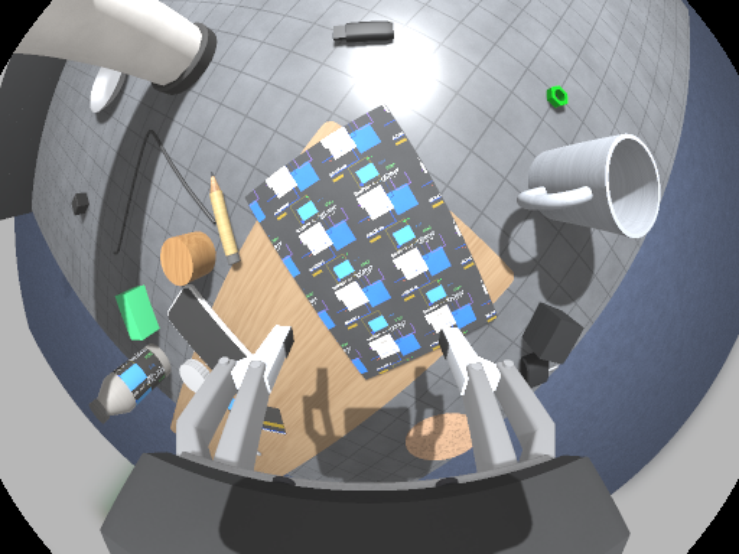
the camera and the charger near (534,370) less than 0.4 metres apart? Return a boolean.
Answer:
True
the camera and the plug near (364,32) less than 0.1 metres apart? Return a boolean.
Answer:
False
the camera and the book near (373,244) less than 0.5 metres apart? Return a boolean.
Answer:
True
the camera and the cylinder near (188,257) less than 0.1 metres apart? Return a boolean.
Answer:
False
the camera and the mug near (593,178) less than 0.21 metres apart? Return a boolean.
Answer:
True
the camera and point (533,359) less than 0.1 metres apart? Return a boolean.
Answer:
False
